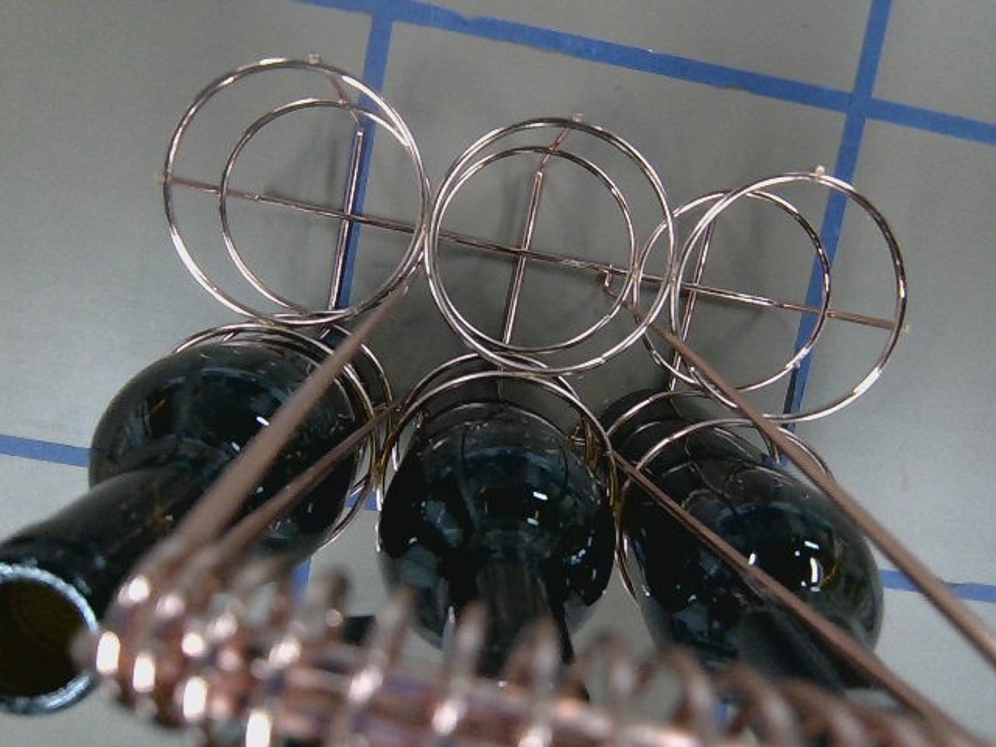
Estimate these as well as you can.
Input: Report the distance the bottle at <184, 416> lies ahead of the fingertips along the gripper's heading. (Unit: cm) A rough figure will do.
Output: about 3 cm
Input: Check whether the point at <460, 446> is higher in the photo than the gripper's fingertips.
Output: yes
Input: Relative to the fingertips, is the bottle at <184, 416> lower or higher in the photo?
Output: higher
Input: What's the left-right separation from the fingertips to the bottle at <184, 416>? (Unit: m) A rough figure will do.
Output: 0.10 m left
